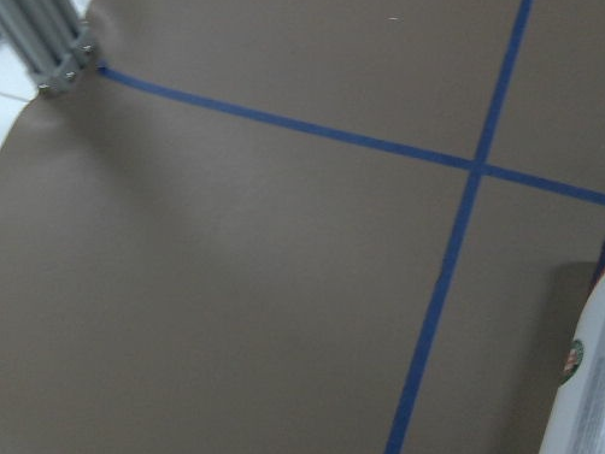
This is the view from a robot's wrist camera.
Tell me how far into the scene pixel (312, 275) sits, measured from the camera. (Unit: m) 0.39m
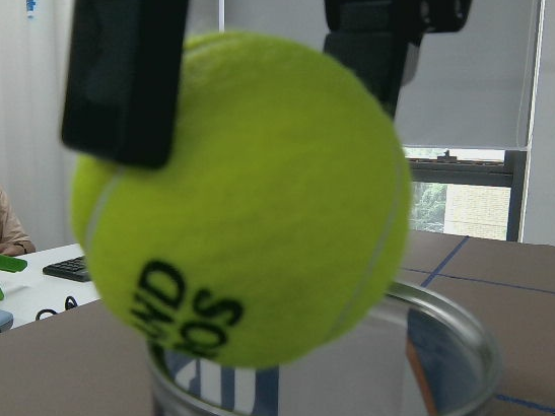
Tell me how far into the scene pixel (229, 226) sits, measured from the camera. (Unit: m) 0.12m
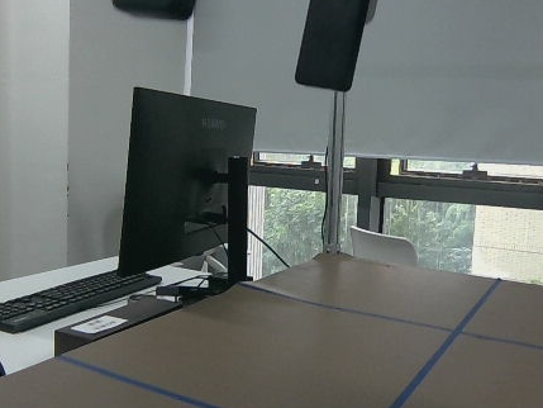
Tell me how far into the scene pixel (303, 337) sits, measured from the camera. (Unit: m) 0.90m
